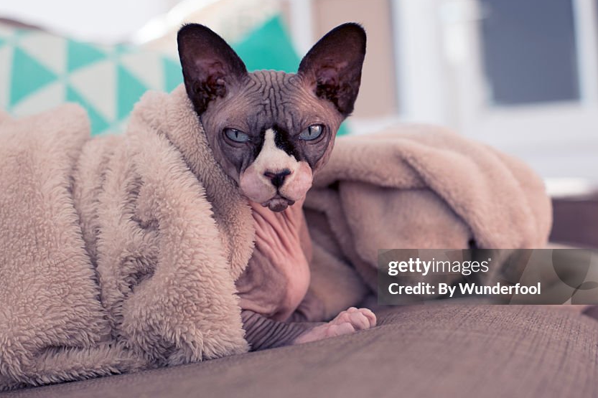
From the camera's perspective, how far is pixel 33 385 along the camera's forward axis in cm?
71

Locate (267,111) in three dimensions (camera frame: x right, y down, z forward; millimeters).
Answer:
(-32, -90, 681)

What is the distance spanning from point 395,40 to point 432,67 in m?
0.17

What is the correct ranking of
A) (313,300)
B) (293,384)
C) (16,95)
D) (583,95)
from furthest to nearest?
(583,95), (16,95), (313,300), (293,384)

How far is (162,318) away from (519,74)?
1828 mm

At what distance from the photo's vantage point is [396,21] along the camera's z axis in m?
2.15

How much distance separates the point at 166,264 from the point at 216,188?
10 cm

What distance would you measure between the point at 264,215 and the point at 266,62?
57 centimetres

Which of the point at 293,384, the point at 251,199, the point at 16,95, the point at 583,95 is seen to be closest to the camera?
the point at 293,384

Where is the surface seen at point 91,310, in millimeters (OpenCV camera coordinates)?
(-222, 120, 716)

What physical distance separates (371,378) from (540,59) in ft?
6.38

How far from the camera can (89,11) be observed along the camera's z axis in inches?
85.1

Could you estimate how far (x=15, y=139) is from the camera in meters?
0.81

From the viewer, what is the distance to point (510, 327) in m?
0.66

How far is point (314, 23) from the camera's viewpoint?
86.0 inches

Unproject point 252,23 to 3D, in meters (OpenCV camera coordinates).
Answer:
(-0.09, -0.35, 1.34)

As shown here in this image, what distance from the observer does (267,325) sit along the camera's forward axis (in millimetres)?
744

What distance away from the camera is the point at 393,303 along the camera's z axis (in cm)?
90

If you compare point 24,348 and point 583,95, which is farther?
point 583,95

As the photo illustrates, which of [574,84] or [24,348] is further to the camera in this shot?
[574,84]

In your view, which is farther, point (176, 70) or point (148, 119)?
point (176, 70)

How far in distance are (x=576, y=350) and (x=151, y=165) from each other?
471 mm

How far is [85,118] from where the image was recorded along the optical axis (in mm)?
876
